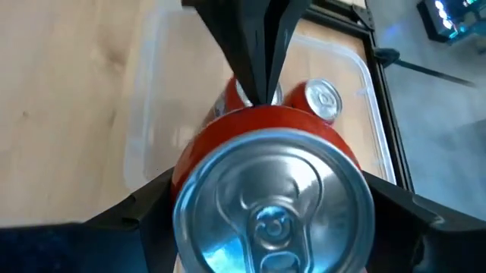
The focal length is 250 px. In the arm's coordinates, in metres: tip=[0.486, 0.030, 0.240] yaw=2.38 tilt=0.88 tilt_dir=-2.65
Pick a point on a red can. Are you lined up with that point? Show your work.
Red can: at (271, 190)
Where the gripper would land if it went straight down: (265, 178)
Offset right in the picture ≈ -0.011 m, after correcting for the viewing angle (in raw pixels, the point is right of the landing spot)
Offset up in the picture ≈ -0.012 m
Picture right, in the arm's axes = (cos(yaw), sin(yaw)) = (cos(2.38), sin(2.38)) = (-0.724, 0.690)
Picture up, in the arm's axes = (-sin(yaw), cos(yaw)) = (-0.690, -0.724)
Move = offset right · picture right + offset up · picture up = -0.011 · (-0.724, 0.690) + (-0.012) · (-0.690, -0.724) = (0.016, 0.001) m
New position = tip + move = (0.486, 0.030) + (0.016, 0.001) = (0.502, 0.031) m
Length of the move = √(0.016² + 0.001²) = 0.016 m
Lined up (within 0.02 m)? 0.016 < 0.02, so yes
